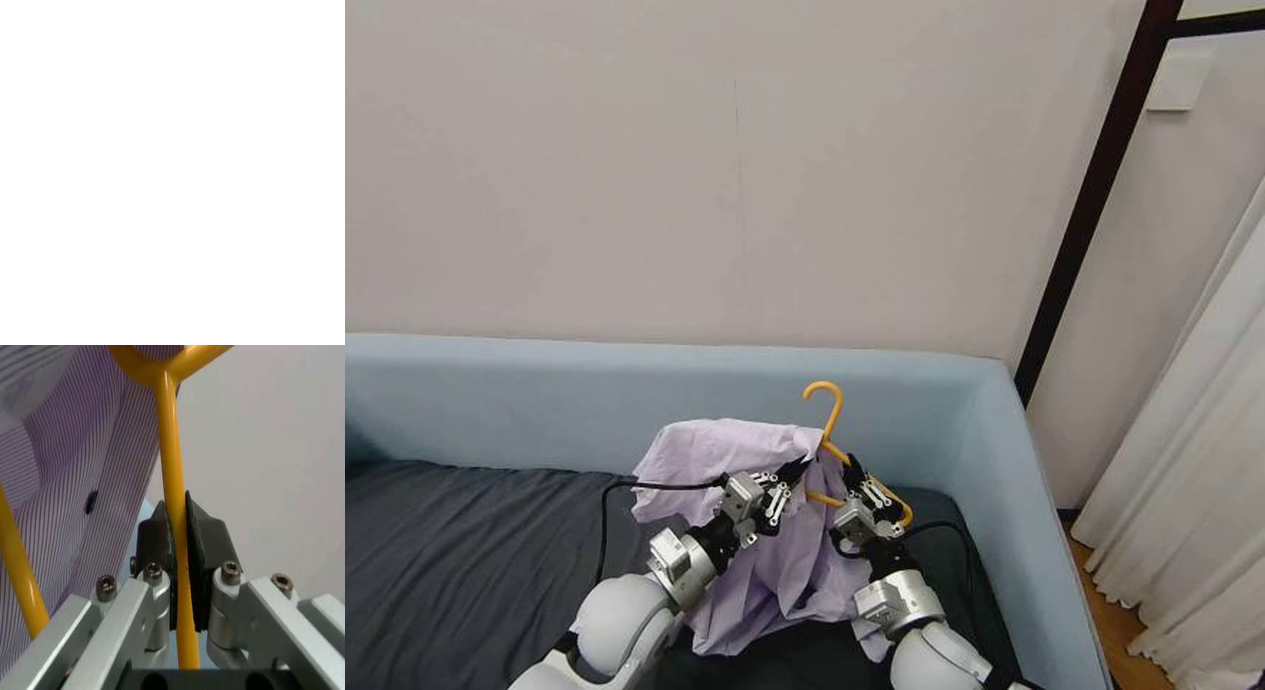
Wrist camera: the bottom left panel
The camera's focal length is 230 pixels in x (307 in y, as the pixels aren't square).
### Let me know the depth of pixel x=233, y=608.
Around 0.085 m.

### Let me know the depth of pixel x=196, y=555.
Around 0.104 m.

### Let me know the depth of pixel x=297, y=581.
Around 0.576 m.

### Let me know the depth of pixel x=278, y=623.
Around 0.065 m.

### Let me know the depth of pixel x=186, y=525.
Around 0.127 m.

